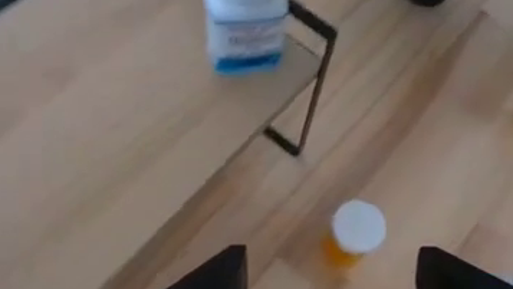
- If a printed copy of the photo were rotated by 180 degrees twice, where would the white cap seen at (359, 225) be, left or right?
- Right
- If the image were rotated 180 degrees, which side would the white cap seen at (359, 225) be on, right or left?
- Left
